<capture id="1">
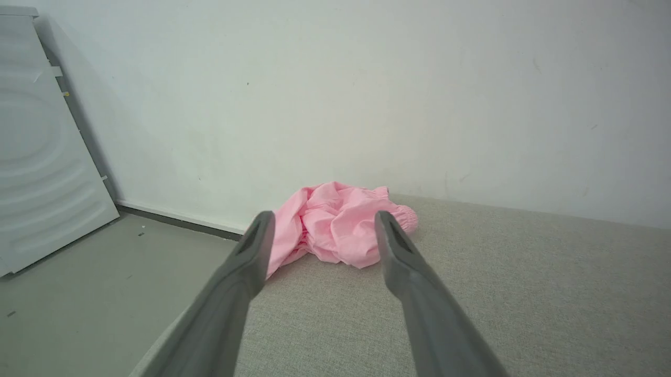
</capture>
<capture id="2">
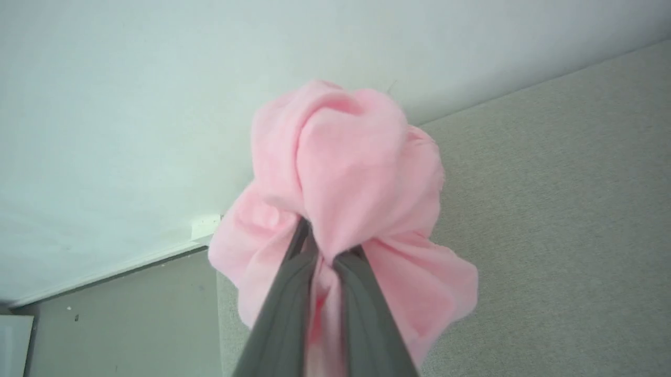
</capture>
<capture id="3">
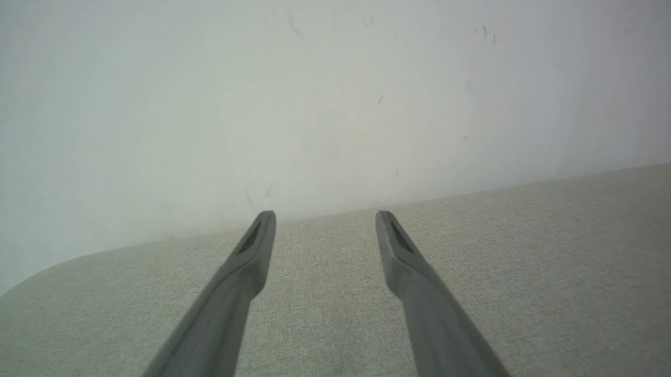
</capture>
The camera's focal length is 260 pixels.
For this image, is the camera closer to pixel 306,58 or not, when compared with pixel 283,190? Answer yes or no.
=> yes
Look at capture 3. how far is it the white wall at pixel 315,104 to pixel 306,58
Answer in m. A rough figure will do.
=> It's about 0.07 m.
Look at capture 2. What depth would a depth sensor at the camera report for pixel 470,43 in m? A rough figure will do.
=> Somewhere near 0.36 m.
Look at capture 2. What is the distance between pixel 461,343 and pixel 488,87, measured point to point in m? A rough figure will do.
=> About 0.41 m apart.
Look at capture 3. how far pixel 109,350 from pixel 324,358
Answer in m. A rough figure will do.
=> Roughly 0.16 m.
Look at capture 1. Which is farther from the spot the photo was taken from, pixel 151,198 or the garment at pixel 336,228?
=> The farther one is pixel 151,198.
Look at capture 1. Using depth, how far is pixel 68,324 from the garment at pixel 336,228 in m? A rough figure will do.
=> They're about 1.16 m apart.
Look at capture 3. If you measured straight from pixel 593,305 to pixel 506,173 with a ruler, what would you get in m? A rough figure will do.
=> approx 0.40 m
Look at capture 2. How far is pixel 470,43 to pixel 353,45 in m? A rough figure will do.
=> approx 0.17 m
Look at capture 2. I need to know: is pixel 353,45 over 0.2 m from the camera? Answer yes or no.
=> yes
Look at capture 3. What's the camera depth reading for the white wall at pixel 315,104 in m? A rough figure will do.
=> 0.40 m, roughly.
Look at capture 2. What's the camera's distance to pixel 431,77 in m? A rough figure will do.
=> It's roughly 0.41 m from the lens.
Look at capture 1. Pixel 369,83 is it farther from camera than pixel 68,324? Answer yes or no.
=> no
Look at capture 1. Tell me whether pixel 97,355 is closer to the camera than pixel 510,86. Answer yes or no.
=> no
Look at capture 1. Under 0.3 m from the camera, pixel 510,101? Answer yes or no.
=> no
